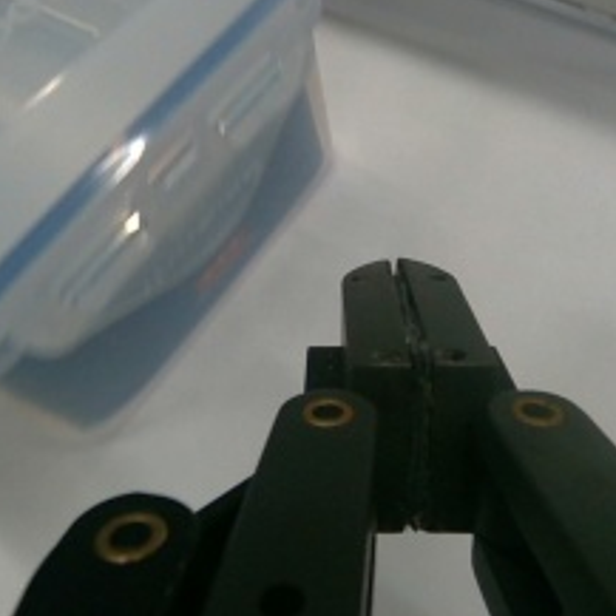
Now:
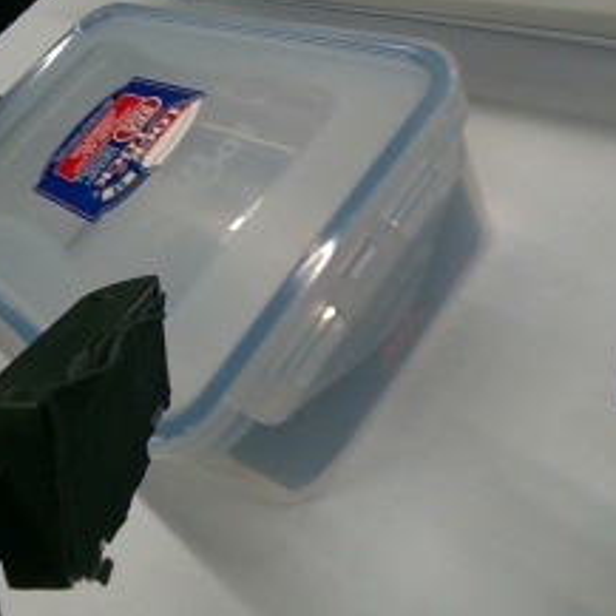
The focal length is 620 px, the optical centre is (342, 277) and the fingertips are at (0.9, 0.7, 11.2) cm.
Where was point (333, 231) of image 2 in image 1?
[146, 126]
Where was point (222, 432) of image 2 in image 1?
out of view
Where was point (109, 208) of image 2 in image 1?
out of view
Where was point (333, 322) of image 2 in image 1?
[137, 235]
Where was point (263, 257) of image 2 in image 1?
[55, 146]
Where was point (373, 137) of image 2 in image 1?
[206, 21]
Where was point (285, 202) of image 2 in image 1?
[89, 85]
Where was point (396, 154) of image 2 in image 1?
[231, 44]
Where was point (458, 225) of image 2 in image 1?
[297, 145]
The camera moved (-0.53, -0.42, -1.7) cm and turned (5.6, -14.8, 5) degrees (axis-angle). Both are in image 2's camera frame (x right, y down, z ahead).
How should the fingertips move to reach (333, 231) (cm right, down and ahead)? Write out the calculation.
Match in image 1: (146, 126)
Lens distortion: small
Without the rotation = (146, 126) rotated by (-5.6, 14.8, -5) degrees = (305, 204)
Parallax in x = 305 - 333 = -28 px
Pixels from centre = 305 - 342 = -37 px
Depth = (focal length * move right - pixels from centre * move ahead) / parallax = (620 * (-0.53) - (-37) * (-1.7)) / (-28) = (-328.6 - 62.9) / (-28) = -391.5 / (-28) = 14.0 cm
Right of the camera = (x - centre x) * depth / focal length = (333 - 342) * 14.0 / 620 = -0.2 cm
Down from the camera = (y - centre y) * depth / focal length = (231 - 277) * 14.0 / 620 = -1.0 cm
From the fingertips = (right, down, depth) - fingertips = (-0.2, -1.0, 14.0) - (0.9, 0.7, 11.2) = (-1.1, -1.7, 2.8) cm
Is that point where the fingertips would close? no
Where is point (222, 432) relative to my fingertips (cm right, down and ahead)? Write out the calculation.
Match in image 1: out of view, so can't triangulate
Depth ~ 12.7 cm
Right of the camera = (x - centre x) * depth / focal length = (222 - 342) * 12.7 / 620 = -2.5 cm
Down from the camera = (y - centre y) * depth / focal length = (432 - 277) * 12.7 / 620 = 3.2 cm
From the fingertips = (right, down, depth) - fingertips = (-2.5, 3.2, 12.7) - (0.9, 0.7, 11.2) = (-3.4, 2.5, 1.5) cm
Is that point where the fingertips would close? no
